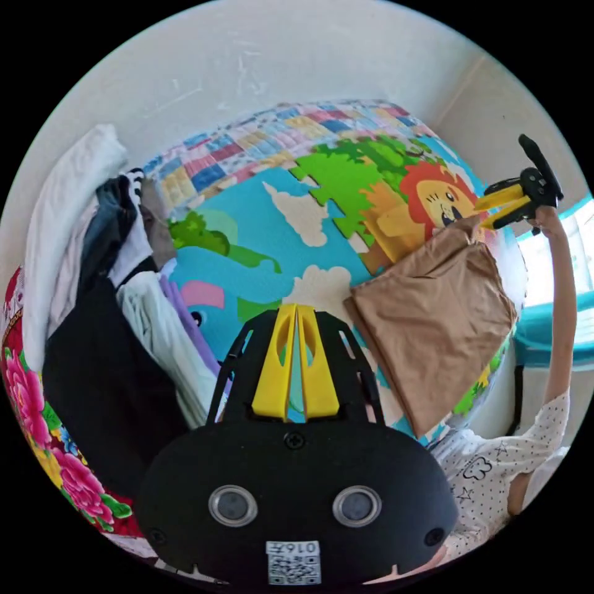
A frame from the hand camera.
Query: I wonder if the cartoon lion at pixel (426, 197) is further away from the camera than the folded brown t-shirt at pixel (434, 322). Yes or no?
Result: yes
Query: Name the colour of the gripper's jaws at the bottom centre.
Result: Yellow
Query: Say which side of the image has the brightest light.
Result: The right side
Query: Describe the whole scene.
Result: A fisheye view shows a brightly coloured cartoon play mat with a pile of clothes on the left and a brown garment laid out on the right. A black gripper fills the bottom centre, and a person in a white patterned top holds a second gripper by the brown garment. Pale walls and a patchwork-patterned cloth are behind the mat.
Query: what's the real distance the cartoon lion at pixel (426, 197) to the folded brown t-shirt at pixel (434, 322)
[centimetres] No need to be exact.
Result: 36 centimeters
